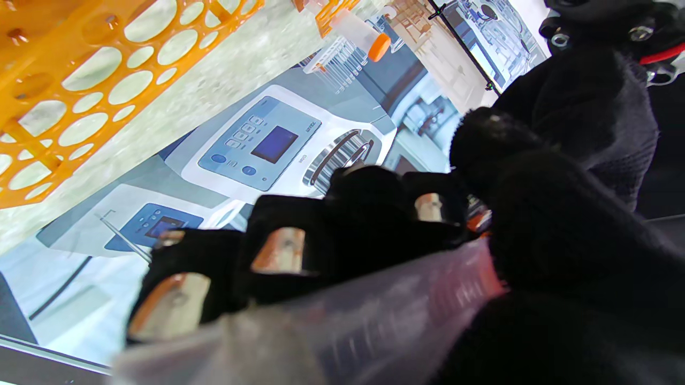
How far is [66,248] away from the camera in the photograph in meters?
0.464

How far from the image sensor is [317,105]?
919mm

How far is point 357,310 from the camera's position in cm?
5.9

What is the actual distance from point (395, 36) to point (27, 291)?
1278mm

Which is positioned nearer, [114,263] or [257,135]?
[114,263]

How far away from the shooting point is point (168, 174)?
59.2cm

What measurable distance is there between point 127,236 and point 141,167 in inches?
5.38

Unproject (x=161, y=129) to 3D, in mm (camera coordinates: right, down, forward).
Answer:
(-247, -89, 401)

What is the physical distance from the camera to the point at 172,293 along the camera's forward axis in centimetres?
6.3

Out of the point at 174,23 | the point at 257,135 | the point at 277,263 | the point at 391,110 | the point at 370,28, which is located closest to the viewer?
the point at 277,263

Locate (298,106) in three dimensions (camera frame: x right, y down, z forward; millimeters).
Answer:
(-126, -258, 869)

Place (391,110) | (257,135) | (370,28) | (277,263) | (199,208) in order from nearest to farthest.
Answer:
(277,263) < (370,28) < (199,208) < (257,135) < (391,110)

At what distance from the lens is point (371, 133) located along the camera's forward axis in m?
1.020

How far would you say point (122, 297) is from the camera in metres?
0.486

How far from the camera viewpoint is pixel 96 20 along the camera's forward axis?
0.384 feet

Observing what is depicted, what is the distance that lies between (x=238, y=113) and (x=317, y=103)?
27.4cm

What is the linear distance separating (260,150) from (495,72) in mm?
1474

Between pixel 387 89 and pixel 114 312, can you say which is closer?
pixel 114 312

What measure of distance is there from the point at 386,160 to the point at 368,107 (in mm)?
217

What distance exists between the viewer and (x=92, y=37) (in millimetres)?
122

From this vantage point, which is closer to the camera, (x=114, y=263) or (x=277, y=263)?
(x=277, y=263)

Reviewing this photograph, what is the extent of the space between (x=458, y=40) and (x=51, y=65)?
5.659ft

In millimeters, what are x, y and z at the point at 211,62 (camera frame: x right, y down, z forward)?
(-157, -158, 353)
